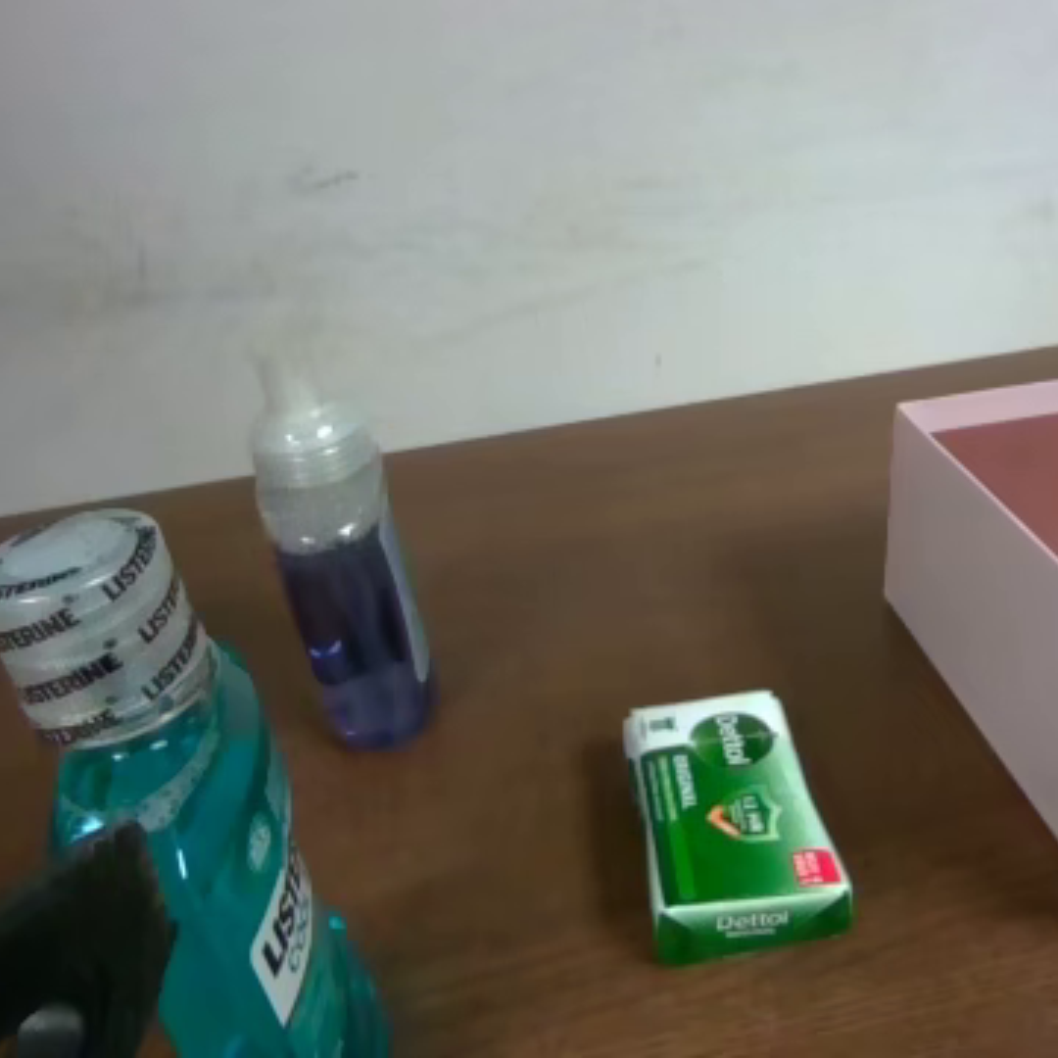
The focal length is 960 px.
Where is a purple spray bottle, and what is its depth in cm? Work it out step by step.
Location: (342, 574)
Opposite edges: (299, 394), (384, 749)
Apparent span = sqrt((384 - 299)^2 + (749 - 394)^2) = 365 px
Physical span: about 13.8 cm
Depth = focal length * physical span / apparent span = 960 * 13.8 / 365 = 36.3 cm
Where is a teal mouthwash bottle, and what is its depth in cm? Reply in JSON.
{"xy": [163, 794], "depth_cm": 16.8}
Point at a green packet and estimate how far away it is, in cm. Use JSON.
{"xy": [733, 824], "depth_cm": 28.5}
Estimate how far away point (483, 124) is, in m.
0.546
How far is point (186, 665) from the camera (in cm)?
17.2
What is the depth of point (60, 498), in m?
0.600
